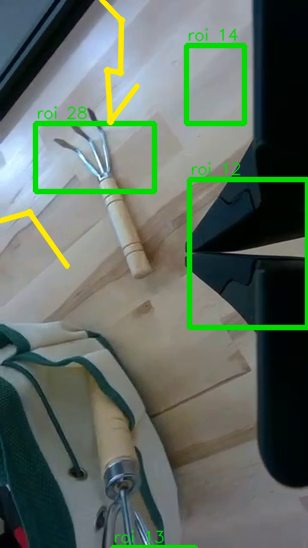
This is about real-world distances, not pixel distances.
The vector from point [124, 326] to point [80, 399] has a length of 8.2cm.
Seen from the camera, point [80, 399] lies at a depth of 17.5cm.
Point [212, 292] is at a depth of 21.4cm.
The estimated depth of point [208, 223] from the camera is 8.3cm.
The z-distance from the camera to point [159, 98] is 23.3cm.
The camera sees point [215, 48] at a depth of 21.3cm.
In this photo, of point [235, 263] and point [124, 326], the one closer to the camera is point [235, 263].
